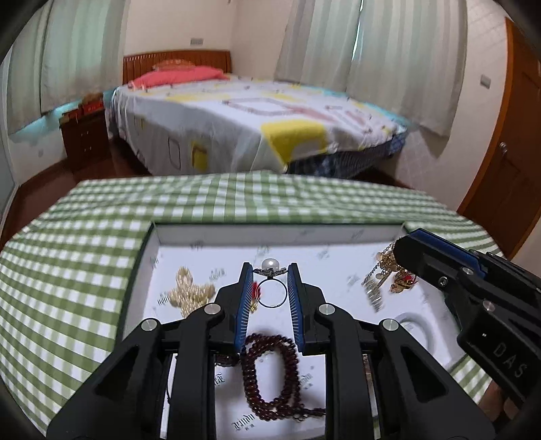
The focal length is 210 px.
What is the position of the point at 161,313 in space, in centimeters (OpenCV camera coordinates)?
(-10.1, 8.9, 16.0)

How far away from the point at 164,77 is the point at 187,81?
0.22m

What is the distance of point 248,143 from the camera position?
402 mm

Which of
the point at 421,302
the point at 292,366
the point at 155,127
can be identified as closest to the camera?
the point at 292,366

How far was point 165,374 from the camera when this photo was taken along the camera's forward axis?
2.11 inches

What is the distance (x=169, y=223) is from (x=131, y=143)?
1.29m

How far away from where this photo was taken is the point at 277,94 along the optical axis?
0.90 metres

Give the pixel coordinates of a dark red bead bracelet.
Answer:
(271, 379)

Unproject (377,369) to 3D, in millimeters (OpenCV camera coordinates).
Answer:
(39, 55, 54)

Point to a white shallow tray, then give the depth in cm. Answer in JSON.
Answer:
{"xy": [236, 234], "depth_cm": 22.7}

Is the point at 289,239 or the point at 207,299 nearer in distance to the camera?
the point at 207,299

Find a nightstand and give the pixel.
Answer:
(84, 134)

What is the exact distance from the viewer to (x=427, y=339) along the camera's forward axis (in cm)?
15.3

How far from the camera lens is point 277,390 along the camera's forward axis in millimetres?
123

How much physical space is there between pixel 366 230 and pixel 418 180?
5.101ft

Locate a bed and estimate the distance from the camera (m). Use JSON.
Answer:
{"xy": [253, 118], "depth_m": 0.442}

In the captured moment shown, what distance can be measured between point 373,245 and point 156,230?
27.6 centimetres

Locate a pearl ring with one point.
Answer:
(269, 265)

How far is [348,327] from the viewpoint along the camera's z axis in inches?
2.58

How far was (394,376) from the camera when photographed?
0.135ft

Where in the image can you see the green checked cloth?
(84, 237)

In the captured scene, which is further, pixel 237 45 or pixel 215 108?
pixel 237 45

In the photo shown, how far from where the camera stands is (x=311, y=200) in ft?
1.16
